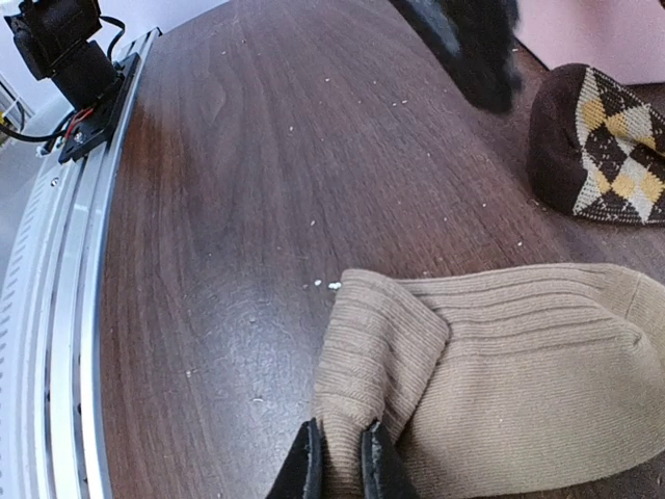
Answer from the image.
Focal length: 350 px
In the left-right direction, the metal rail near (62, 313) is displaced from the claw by 17 centimetres to the left.
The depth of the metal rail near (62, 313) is 16 centimetres.
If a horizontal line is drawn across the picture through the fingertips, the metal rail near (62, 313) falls above it.
